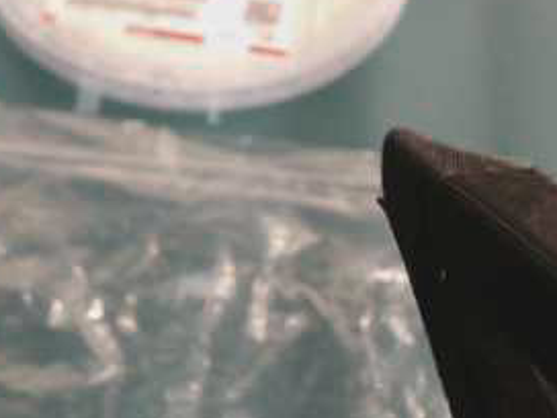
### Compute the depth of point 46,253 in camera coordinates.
0.418 m.

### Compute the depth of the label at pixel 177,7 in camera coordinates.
0.481 m.

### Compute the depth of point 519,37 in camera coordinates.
0.493 m.

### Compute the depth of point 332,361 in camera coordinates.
0.404 m.

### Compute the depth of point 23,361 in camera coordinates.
0.395 m.

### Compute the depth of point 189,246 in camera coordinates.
0.424 m.

